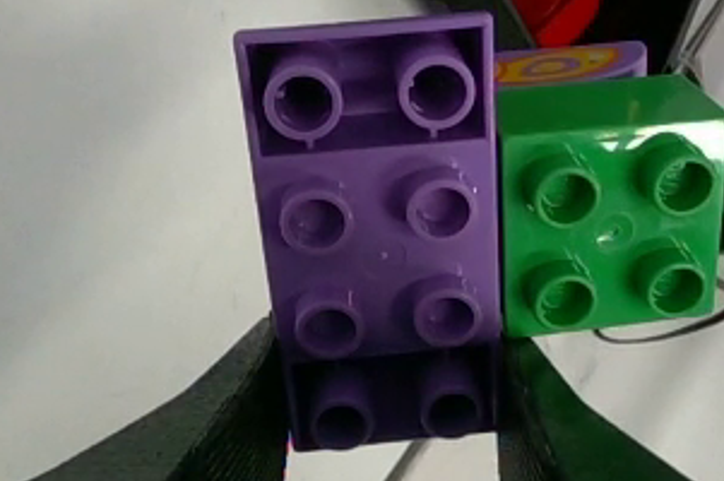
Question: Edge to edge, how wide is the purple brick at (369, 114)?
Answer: To grasp the purple brick at (369, 114), the gripper must open about 0.03 meters.

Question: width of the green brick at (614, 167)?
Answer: The real width of the green brick at (614, 167) is roughly 0.03 meters.

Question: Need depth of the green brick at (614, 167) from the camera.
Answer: The picture puts the green brick at (614, 167) at a depth of 0.12 meters.

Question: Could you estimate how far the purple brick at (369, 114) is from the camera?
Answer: The range from the camera to the purple brick at (369, 114) is 0.12 meters.

